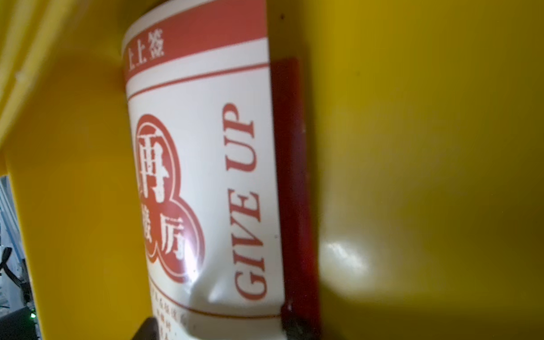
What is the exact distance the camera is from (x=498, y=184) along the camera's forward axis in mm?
65

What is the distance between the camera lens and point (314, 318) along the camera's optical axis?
0.094 meters

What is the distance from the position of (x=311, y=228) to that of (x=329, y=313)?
25 mm

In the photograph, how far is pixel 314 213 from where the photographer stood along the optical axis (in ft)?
0.297

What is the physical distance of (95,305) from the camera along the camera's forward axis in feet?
0.437

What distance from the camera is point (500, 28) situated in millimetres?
57

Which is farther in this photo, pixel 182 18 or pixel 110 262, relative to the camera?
pixel 110 262

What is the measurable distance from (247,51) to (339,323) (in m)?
0.076

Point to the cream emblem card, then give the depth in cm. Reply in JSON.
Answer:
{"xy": [215, 150], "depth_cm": 7.5}

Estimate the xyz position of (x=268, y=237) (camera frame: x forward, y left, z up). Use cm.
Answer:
(7.9, 0.2, -1.6)

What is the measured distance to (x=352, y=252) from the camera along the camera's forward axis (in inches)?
3.42

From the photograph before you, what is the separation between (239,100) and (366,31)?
1.24 inches

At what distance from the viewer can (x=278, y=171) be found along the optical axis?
3.42 inches

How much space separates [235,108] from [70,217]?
101 millimetres

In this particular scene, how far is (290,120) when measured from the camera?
0.278 feet

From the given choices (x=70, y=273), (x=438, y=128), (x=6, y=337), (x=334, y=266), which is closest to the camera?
(x=438, y=128)

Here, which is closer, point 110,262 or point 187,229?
point 187,229

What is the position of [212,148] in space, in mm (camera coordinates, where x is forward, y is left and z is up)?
(75, 16, 5)
